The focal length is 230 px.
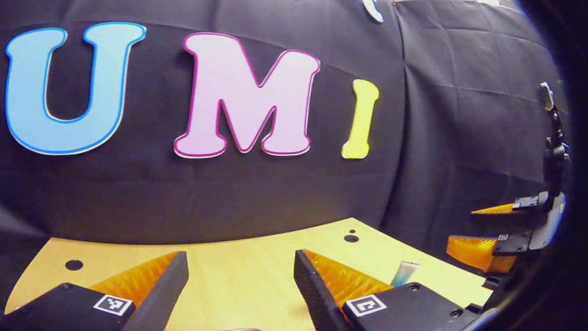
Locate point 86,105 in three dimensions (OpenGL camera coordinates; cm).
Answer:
(-39.9, 13.2, -27.6)

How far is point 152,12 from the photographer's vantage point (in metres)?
0.286

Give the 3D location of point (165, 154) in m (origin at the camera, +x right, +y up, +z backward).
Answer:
(-0.276, 0.024, -0.421)

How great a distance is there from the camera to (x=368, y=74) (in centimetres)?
67.6

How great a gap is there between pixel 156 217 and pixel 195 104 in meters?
0.332

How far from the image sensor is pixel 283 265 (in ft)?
1.851

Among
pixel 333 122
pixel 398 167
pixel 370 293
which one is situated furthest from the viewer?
pixel 398 167

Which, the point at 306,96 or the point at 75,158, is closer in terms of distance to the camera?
the point at 75,158

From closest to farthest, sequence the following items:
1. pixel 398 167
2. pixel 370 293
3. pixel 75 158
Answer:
1. pixel 370 293
2. pixel 75 158
3. pixel 398 167

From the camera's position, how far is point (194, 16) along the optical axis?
1.116 ft

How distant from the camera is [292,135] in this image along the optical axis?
57.0 cm

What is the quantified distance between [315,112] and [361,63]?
0.936 ft

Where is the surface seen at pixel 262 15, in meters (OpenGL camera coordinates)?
(-0.053, 0.423, -0.432)

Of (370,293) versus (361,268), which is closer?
(370,293)

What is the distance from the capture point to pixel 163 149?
41.4 centimetres

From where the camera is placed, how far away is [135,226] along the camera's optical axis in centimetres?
44.2

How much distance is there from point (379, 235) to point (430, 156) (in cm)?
47.7

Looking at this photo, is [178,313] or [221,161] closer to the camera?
[178,313]

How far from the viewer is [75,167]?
0.311 metres

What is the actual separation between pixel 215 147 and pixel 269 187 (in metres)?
0.202

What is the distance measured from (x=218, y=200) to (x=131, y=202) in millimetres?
223

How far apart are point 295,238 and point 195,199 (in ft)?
1.230

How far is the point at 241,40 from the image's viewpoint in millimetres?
424
